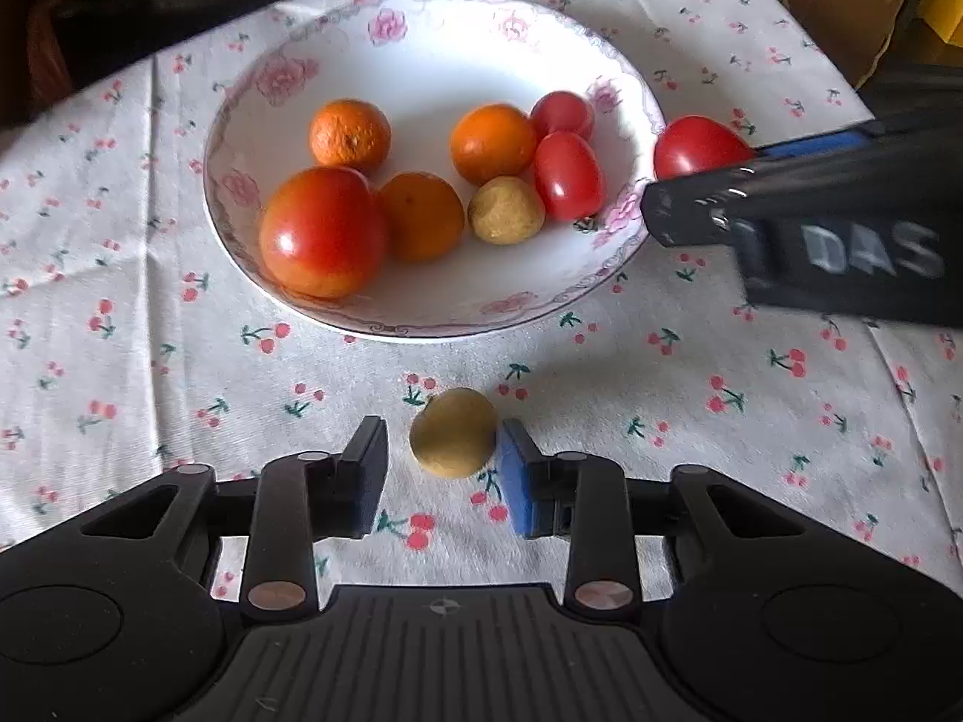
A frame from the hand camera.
estimated width of the big tomato seen at 322,233	4.2 cm.
distance the red tomato seen at 702,147 to the white flowered bowl seen at 415,328	10.0 cm.
